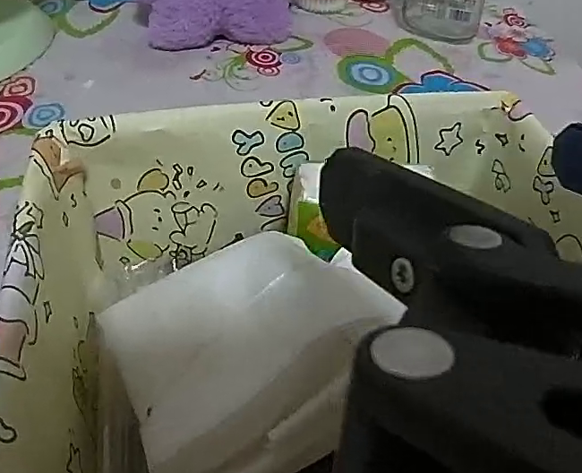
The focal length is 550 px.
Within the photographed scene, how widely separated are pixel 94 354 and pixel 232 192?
81 millimetres

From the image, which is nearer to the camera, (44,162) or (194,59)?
(44,162)

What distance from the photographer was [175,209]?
212mm

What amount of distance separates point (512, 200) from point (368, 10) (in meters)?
0.342

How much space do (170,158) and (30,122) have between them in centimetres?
20.2

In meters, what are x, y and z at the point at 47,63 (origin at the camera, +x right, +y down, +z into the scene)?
(-0.194, -0.138, 0.396)

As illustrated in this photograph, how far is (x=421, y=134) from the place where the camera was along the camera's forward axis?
21.6 cm

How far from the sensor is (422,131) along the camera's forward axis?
0.215 meters

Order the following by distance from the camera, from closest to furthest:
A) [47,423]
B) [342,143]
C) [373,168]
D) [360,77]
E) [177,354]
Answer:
[373,168] < [47,423] < [177,354] < [342,143] < [360,77]

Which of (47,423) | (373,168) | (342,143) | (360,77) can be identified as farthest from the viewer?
(360,77)

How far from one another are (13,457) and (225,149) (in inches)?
5.12

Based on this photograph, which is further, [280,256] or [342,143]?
[342,143]

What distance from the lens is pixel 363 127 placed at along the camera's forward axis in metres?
0.208

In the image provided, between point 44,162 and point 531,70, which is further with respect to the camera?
point 531,70

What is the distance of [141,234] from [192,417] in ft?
0.339

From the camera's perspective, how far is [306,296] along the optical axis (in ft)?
0.475

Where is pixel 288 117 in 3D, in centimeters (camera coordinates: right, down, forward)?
(0.0, -4.3, 19.9)

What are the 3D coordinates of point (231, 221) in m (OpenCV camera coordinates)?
(-0.024, -0.006, 0.222)

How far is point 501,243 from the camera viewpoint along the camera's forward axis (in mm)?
70

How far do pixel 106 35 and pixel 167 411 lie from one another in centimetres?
38.8

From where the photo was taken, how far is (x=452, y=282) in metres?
0.069

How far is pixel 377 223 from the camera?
3.44 inches

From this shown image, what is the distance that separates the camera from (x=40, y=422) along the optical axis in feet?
0.413
